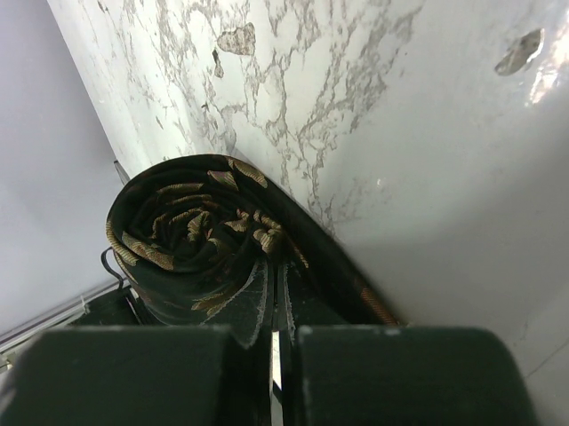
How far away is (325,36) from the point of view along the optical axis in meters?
0.08

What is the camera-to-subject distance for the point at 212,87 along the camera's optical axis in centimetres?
14.3

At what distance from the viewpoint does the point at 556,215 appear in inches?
2.23

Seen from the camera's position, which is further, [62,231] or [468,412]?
[62,231]

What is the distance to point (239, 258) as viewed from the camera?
0.430 feet

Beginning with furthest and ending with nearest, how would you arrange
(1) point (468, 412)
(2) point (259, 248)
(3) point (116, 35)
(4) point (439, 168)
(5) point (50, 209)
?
1. (5) point (50, 209)
2. (3) point (116, 35)
3. (2) point (259, 248)
4. (4) point (439, 168)
5. (1) point (468, 412)

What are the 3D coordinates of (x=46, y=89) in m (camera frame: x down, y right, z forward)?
(-0.187, -0.354, 0.516)

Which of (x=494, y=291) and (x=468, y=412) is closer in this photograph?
(x=468, y=412)

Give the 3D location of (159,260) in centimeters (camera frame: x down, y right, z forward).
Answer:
(1.7, -4.5, 12.7)

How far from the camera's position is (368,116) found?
81 millimetres

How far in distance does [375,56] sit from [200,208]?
3.83 inches

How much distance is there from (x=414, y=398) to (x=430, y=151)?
0.05 metres

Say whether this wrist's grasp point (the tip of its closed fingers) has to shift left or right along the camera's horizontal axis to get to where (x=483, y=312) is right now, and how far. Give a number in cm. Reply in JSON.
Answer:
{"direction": "right", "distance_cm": 4.7}

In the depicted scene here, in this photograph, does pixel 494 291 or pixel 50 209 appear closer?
pixel 494 291

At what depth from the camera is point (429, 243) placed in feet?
0.27

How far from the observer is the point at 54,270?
0.69 meters

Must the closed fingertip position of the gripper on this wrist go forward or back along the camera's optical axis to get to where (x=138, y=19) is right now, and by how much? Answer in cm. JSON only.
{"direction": "forward", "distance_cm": 3.4}

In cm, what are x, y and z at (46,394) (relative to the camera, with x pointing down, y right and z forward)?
(1.6, -2.1, 3.0)

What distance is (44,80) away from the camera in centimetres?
50.7

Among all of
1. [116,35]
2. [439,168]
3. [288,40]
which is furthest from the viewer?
[116,35]

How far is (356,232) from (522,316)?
47 millimetres

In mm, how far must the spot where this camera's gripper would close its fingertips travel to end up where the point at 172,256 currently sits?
44

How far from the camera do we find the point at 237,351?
0.04 metres

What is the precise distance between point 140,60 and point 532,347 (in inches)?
9.18

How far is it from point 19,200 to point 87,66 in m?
0.32

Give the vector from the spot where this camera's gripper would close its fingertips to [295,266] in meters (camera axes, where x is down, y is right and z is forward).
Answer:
(-0.001, 0.007, -0.020)

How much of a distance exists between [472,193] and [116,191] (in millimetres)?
712
